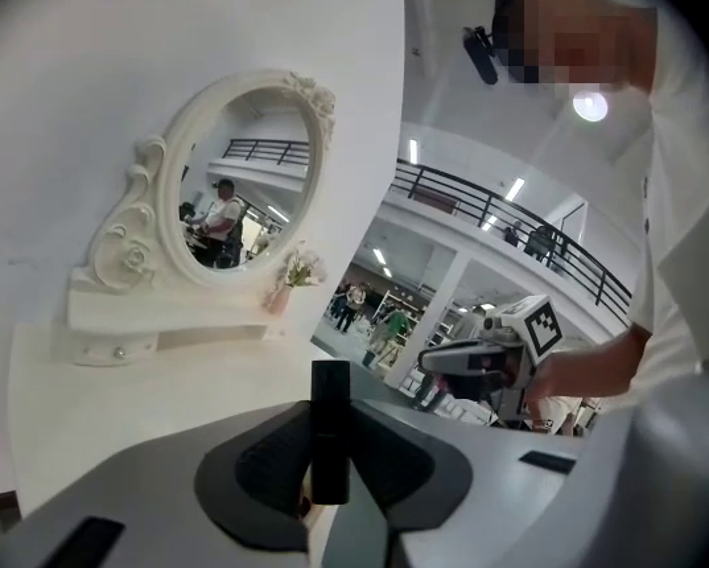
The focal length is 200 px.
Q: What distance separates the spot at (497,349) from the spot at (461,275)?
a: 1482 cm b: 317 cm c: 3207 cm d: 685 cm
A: b
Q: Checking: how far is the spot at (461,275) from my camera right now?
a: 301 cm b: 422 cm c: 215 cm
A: a
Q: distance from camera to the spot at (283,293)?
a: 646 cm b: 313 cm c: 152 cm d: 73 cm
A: d
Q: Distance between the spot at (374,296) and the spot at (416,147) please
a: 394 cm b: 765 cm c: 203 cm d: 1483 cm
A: a
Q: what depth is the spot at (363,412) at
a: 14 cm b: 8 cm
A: b
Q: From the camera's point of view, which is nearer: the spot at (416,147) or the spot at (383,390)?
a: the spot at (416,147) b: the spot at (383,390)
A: b
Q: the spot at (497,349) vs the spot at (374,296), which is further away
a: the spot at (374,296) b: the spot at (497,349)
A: a
